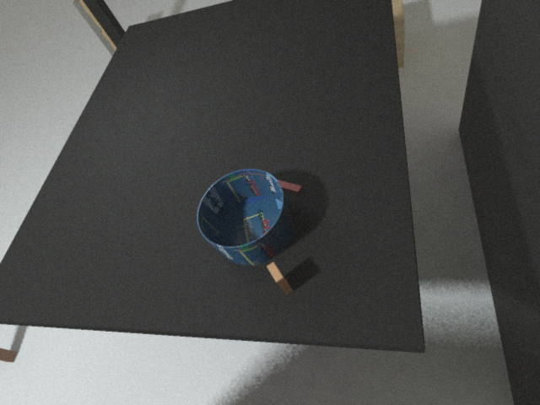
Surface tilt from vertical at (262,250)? 3 deg
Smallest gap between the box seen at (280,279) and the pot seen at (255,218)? 3.4 cm
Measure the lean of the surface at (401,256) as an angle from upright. 90 deg
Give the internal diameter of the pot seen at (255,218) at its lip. 14.3 cm
